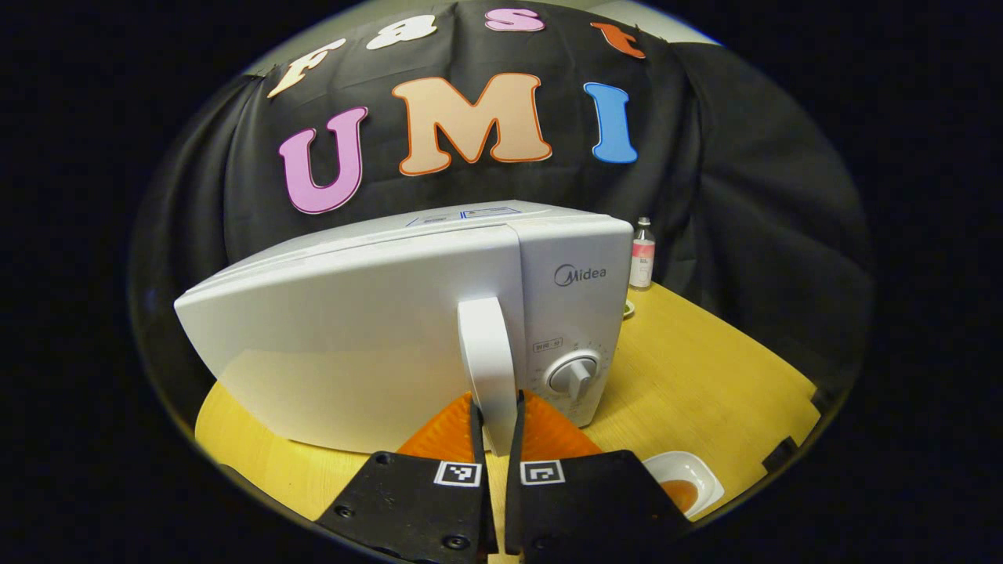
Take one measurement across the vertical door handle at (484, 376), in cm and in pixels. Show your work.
Actual size ≈ 2.1 cm
Opposite edges: (467, 380), (514, 372)
Size in pixels = sqrt((514 - 467)^2 + (380 - 372)^2) = 48 px
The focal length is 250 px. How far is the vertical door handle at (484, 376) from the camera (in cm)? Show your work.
Distance from the camera = focal length * actual size / size in pixels = 250 * 2.1 / 48 = 10.9 cm
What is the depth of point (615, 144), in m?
0.52
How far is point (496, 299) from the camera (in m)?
0.12
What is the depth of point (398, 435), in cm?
16.7
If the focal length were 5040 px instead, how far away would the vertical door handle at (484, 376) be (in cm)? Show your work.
Distance from the camera = focal length * actual size / size in pixels = 5040 * 2.1 / 48 = 220.5 cm
